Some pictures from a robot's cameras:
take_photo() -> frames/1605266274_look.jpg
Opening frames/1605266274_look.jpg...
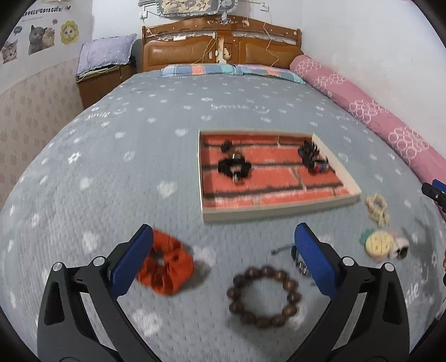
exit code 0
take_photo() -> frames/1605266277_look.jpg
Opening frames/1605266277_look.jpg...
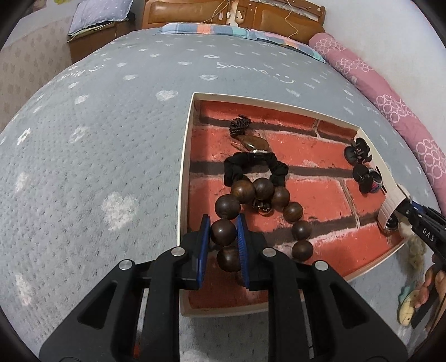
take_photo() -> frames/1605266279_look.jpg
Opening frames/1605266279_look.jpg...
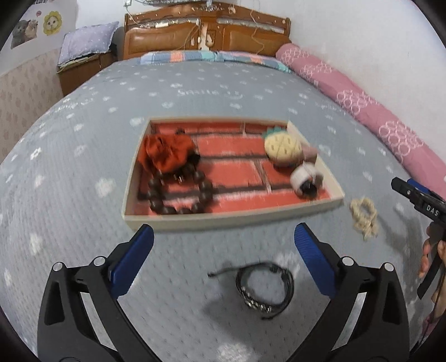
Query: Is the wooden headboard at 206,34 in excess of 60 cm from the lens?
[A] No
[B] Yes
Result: B
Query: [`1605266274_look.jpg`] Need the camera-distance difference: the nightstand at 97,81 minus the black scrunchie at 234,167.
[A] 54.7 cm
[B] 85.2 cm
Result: B
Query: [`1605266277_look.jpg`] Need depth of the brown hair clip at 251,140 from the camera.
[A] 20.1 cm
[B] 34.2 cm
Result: A
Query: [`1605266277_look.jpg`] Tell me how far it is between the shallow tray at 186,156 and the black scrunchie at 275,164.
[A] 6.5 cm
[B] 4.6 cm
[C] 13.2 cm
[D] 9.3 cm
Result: D
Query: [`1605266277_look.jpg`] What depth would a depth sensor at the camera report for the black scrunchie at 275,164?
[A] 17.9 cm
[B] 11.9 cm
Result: A
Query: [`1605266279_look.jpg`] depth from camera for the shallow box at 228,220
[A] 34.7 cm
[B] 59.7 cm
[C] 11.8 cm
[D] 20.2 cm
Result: D
